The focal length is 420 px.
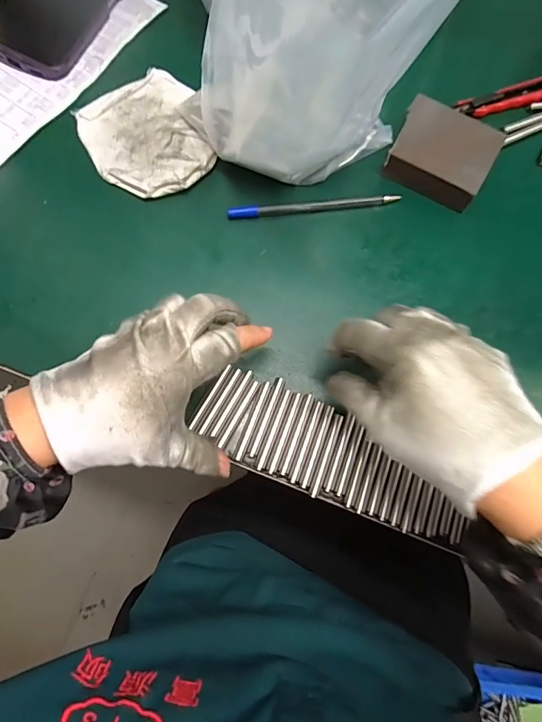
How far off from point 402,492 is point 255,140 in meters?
0.275

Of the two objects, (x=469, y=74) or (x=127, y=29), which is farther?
(x=469, y=74)

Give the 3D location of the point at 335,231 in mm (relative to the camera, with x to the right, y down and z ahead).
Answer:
(53, -106, 343)

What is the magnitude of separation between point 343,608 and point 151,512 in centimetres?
76.5

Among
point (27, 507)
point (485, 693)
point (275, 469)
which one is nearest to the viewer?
point (27, 507)

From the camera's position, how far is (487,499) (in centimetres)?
18.3

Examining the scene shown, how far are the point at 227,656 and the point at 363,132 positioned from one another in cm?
37.6

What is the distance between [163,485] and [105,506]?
0.139 m

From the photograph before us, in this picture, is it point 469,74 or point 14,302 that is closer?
point 14,302

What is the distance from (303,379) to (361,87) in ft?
0.713

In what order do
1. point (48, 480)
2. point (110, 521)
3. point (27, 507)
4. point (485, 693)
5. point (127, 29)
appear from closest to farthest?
1. point (27, 507)
2. point (48, 480)
3. point (127, 29)
4. point (485, 693)
5. point (110, 521)

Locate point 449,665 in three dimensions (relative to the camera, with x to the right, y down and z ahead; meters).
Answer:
(0.168, 0.287, 0.393)

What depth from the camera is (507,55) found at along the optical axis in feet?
1.581

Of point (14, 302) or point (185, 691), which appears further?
point (14, 302)

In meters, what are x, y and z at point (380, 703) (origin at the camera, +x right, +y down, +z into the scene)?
(0.068, 0.213, 0.260)

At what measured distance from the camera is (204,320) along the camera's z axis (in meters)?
0.254

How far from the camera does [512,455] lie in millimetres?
177

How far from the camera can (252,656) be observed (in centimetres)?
26.4

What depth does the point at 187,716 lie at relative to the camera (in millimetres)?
207

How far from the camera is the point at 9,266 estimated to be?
327mm

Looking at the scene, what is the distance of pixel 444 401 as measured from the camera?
0.190m

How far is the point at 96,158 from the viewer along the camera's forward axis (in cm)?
34.9

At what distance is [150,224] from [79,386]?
0.567ft
